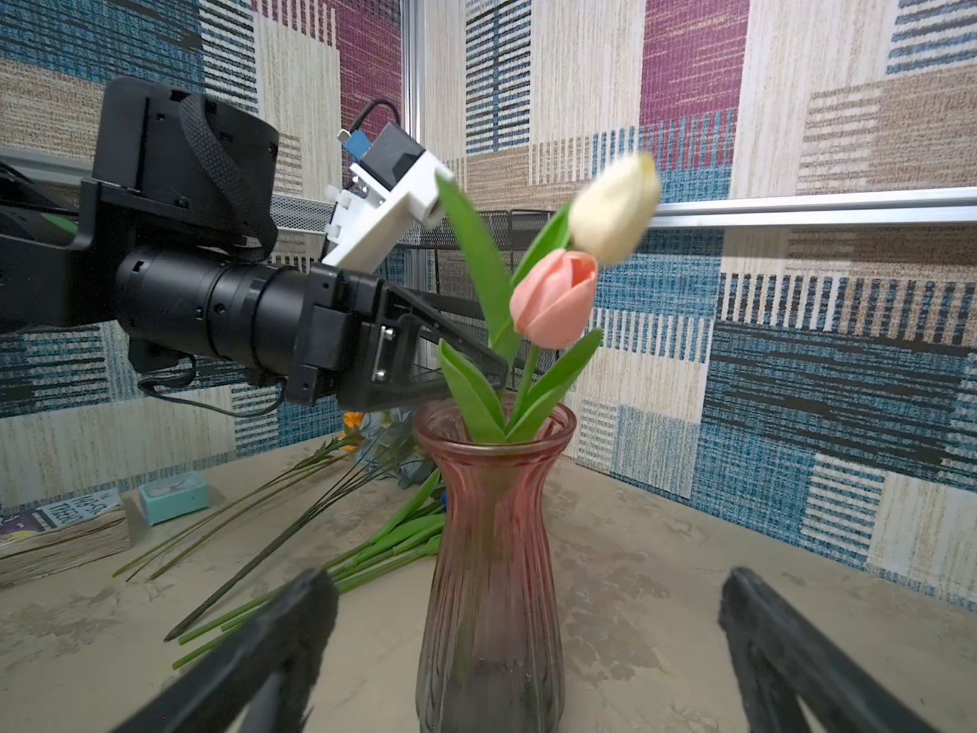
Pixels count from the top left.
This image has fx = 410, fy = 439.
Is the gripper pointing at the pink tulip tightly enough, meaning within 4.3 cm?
yes
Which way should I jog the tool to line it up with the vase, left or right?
Left, I think.
